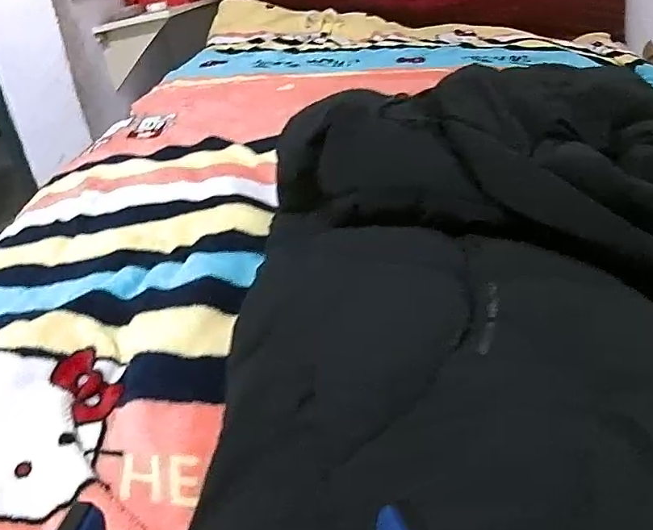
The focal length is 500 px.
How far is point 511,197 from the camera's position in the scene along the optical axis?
32.0 centimetres

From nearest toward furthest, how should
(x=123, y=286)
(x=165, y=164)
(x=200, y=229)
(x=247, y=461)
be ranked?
(x=247, y=461), (x=123, y=286), (x=200, y=229), (x=165, y=164)

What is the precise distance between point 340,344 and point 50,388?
0.623ft

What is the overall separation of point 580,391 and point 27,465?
0.284 m

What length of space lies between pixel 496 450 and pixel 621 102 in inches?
11.96

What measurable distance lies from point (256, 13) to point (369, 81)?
788 millimetres

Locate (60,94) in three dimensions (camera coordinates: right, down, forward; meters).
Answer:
(-0.725, -0.532, 1.224)

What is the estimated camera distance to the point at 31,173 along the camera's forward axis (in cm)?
135.5

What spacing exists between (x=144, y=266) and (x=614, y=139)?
397 mm

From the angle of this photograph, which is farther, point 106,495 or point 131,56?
point 131,56

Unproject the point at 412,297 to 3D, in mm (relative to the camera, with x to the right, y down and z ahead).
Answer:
(46, 16, 262)

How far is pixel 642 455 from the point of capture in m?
0.144

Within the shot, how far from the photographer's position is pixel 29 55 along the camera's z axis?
1.141 metres

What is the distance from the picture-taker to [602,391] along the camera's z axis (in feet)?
0.574

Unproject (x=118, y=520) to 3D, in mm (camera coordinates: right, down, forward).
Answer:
(-96, 117, 193)

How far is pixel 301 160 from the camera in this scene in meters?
0.402

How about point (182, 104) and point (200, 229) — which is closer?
point (200, 229)

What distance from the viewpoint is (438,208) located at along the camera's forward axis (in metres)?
0.346

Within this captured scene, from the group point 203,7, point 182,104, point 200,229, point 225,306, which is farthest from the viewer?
point 203,7

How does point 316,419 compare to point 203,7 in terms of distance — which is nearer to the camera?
point 316,419

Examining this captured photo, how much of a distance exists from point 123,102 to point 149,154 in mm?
1019

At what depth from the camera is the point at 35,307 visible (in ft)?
1.217

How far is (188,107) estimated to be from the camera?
0.858 meters
